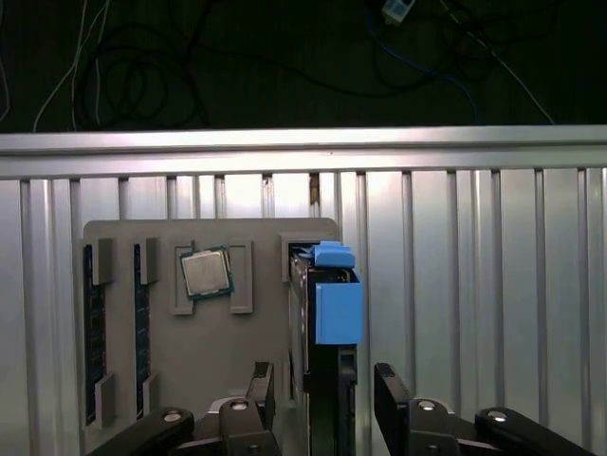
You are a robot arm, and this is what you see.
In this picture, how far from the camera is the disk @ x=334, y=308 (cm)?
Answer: It's roughly 15.9 cm from the lens.
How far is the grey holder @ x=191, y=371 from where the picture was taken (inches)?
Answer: The depth is 12.1 in.
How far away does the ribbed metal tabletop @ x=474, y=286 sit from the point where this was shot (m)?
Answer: 0.326 m.
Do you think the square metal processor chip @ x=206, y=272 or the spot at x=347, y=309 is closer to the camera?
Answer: The spot at x=347, y=309, by the look of it.
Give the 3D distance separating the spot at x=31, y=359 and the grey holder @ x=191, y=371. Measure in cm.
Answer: 13.3 cm or so.
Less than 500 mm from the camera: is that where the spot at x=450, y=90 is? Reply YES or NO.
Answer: NO
